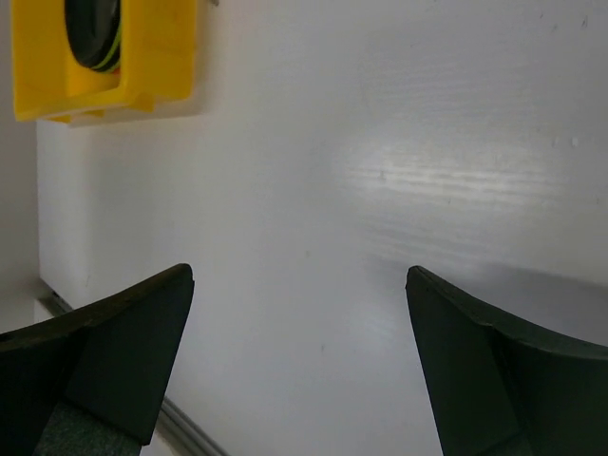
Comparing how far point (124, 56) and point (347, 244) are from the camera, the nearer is point (347, 244).
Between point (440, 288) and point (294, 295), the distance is 154 mm.
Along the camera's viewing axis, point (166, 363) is 123 mm out.
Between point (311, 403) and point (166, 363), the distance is 154 mm.
